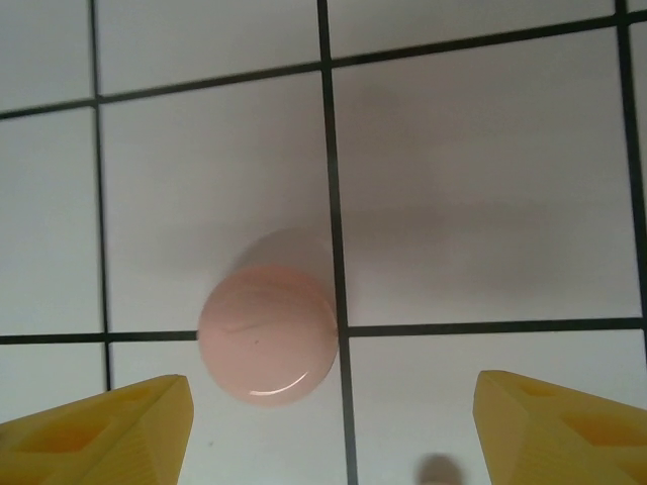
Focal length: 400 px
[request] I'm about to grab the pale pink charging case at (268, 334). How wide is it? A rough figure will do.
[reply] 5 centimetres
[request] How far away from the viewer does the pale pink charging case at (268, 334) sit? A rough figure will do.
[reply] 13 centimetres
